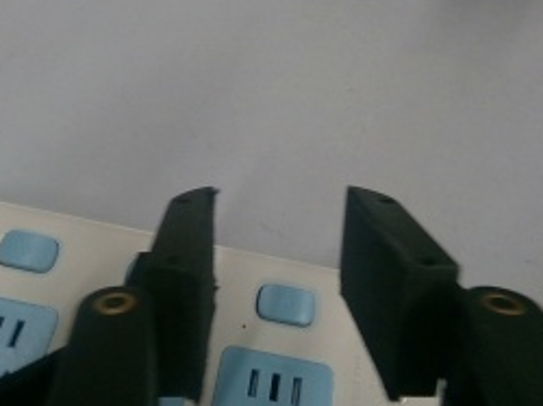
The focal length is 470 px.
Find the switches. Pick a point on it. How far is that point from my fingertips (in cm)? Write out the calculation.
Where the fingertips would meet: at (277, 226), depth: about 11.4 cm
Switches: at (285, 305), depth: about 14.8 cm
Forward = object depth - fingertip depth = 14.8 - 11.4 = 3.4 cm
Right of the fingertips: about 0.6 cm
Down from the fingertips: about 2.7 cm
Distance = sqrt(forward^2 + right^2 + down^2) = sqrt(3.4^2 + 0.6^2 + 2.7^2) = 4.4 cm
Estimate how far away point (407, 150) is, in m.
0.21
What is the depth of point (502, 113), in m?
0.22
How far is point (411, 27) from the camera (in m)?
0.24
